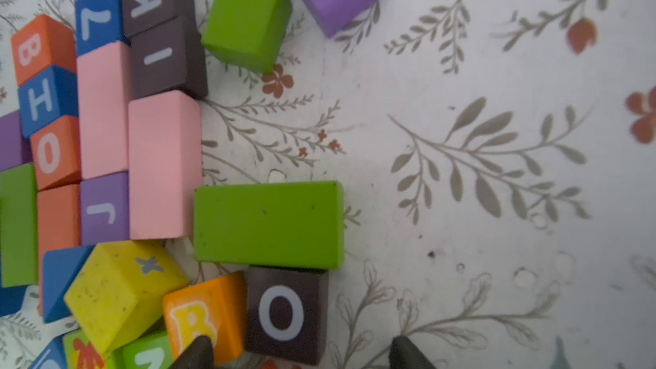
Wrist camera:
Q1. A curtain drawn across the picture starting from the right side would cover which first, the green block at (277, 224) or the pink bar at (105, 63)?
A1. the green block

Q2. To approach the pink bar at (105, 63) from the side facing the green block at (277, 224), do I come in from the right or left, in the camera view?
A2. right

